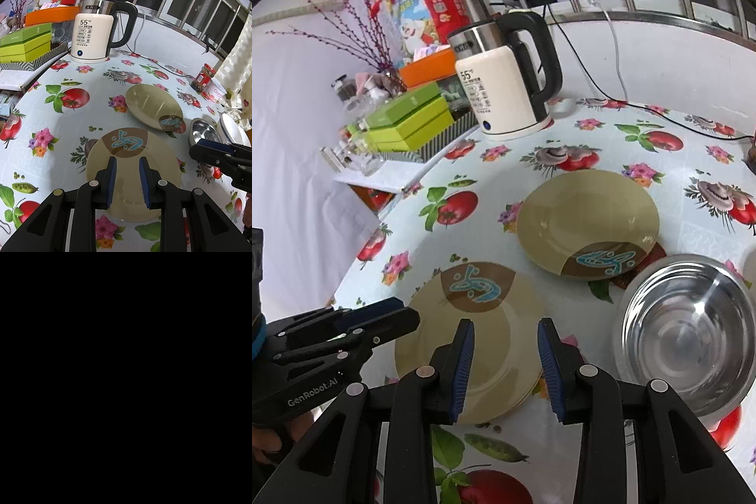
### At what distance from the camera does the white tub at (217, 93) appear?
426 millimetres

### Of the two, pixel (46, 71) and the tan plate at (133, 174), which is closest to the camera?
the tan plate at (133, 174)

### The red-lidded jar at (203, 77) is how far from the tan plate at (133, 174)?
483 millimetres

